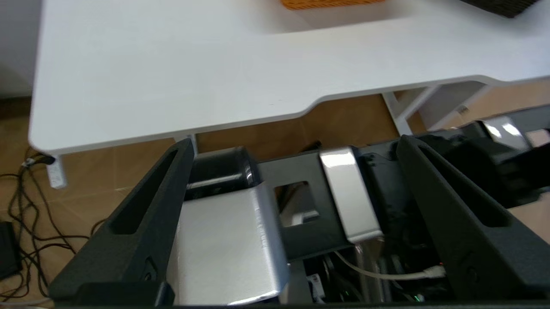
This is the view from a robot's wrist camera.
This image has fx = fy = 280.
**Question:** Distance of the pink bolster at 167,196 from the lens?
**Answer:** not in view

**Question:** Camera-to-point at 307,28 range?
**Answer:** about 52.4cm

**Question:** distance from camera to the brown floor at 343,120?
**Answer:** about 130.0cm

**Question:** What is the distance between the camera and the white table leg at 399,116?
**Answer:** about 122.3cm

